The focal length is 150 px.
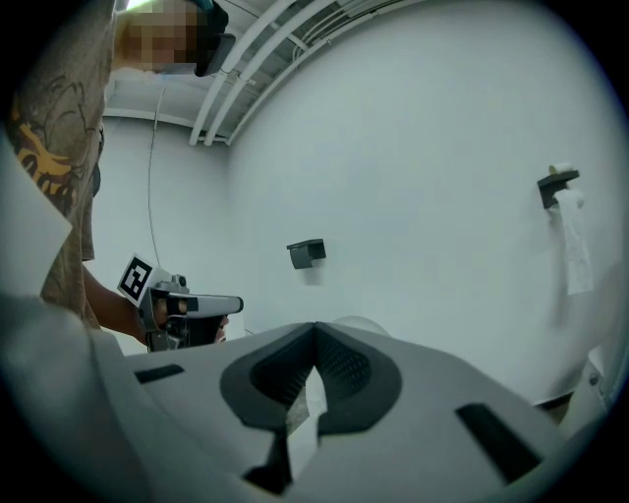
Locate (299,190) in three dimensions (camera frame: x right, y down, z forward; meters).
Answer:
(-0.088, -0.345, 0.816)

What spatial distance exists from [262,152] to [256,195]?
1.175 ft

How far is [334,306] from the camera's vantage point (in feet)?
2.39

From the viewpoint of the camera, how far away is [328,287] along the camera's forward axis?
743mm

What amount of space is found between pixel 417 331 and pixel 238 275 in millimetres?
1500

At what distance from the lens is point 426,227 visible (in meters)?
0.46

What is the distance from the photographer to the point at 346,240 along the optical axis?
0.66 metres

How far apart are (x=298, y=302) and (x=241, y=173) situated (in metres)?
1.28

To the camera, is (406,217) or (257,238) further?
(257,238)

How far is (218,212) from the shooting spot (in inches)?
54.22

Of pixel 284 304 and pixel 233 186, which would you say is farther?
pixel 233 186

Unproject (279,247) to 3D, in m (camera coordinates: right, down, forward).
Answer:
(-0.230, -0.019, 0.960)

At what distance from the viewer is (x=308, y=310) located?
0.85 metres

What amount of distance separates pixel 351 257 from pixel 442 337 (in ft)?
1.67

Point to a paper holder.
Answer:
(558, 184)

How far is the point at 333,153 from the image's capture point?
2.162 ft

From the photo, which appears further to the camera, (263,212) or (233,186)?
(233,186)

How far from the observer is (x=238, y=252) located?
1356mm
